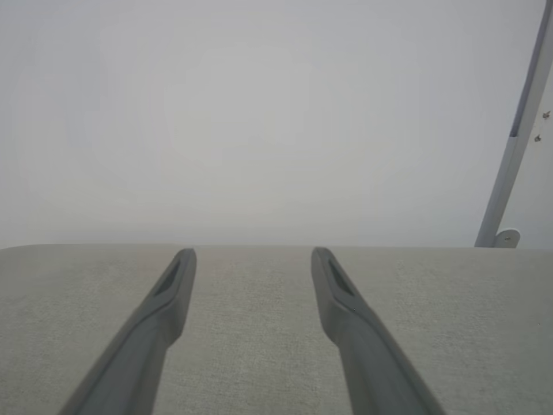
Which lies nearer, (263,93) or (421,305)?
(421,305)

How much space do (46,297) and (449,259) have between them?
1.698ft

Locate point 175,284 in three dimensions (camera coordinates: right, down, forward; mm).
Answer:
(-31, 24, 87)

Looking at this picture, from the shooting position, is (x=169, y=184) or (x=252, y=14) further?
(x=169, y=184)

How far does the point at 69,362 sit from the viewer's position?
0.261m

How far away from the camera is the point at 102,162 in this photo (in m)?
0.538

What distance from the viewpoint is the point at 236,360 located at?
0.255m

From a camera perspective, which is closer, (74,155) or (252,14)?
(252,14)

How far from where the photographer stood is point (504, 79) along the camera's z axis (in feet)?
1.433

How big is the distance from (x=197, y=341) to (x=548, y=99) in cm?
60.3

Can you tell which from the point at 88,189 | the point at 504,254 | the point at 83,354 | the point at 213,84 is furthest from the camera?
the point at 88,189

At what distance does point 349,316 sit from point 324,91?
0.432 m

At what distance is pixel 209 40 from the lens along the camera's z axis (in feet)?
1.391

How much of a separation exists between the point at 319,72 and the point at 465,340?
379 mm

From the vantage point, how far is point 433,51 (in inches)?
16.52

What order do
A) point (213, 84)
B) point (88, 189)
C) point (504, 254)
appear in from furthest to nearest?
point (88, 189), point (213, 84), point (504, 254)

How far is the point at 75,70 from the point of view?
456mm

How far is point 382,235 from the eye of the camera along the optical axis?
1.866 ft

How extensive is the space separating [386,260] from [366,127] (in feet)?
0.736

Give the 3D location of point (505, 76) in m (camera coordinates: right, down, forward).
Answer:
(0.330, -0.189, 0.434)

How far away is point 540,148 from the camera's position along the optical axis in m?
0.496

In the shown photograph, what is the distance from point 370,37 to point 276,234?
1.198 feet

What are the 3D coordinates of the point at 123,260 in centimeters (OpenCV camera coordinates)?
(-23.1, 8.0, 41.2)
